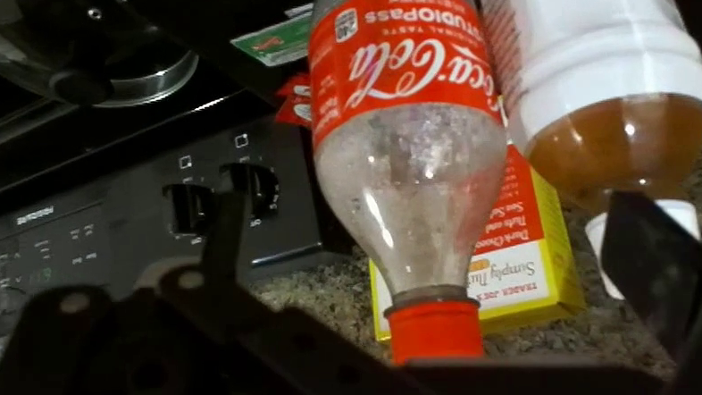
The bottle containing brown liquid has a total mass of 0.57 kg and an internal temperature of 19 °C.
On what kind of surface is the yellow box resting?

A speckled countertop

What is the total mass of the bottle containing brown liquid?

0.57 kg

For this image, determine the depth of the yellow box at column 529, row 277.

0.430 meters

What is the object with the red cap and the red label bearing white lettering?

It is a plastic Coca-Cola bottle.

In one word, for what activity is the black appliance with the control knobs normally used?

Cooking

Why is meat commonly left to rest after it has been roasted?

Resting allows the juices to redistribute, so that less is lost when the meat is carved.

